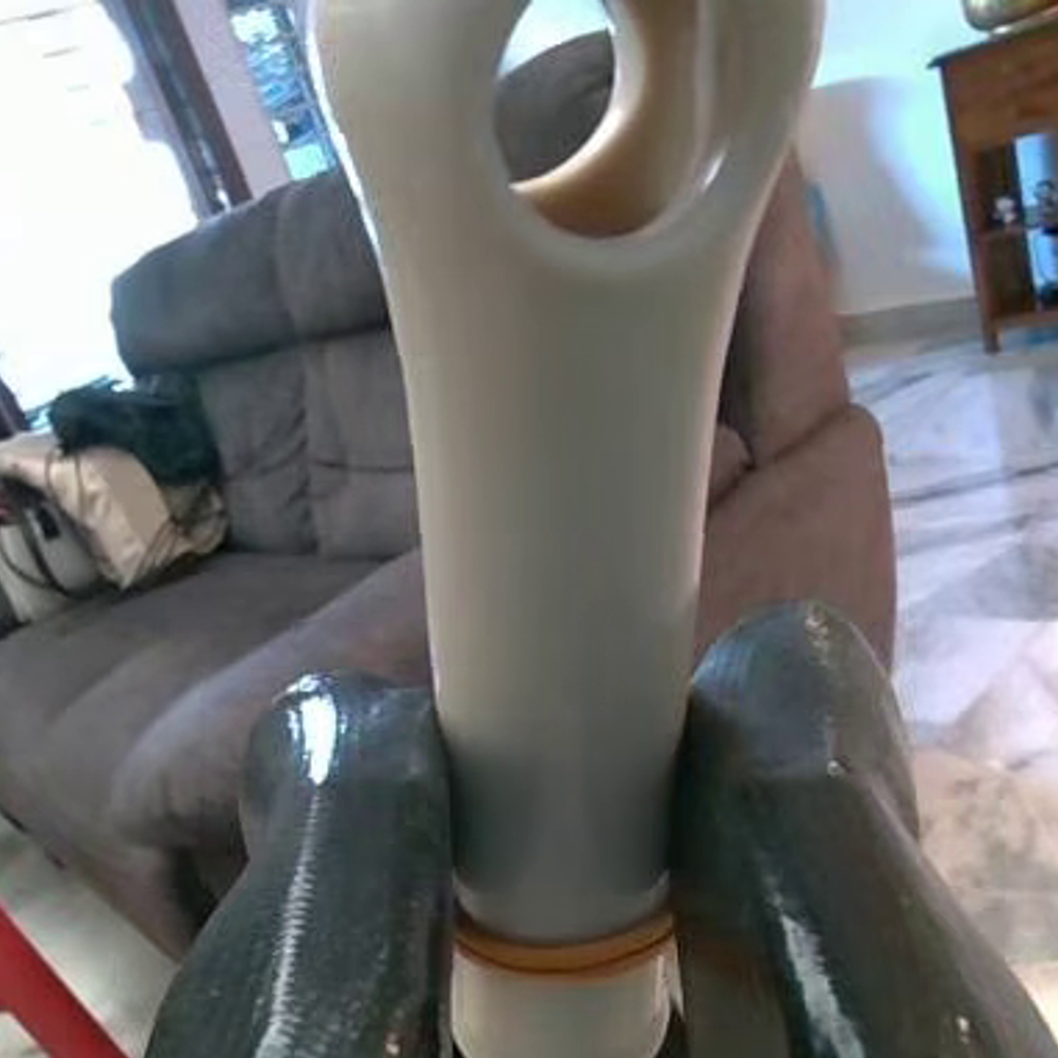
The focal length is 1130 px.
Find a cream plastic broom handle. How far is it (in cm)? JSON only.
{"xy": [567, 298], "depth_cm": 6.6}
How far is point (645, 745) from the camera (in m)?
0.087
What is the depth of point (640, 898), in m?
0.096
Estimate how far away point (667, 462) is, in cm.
7.5
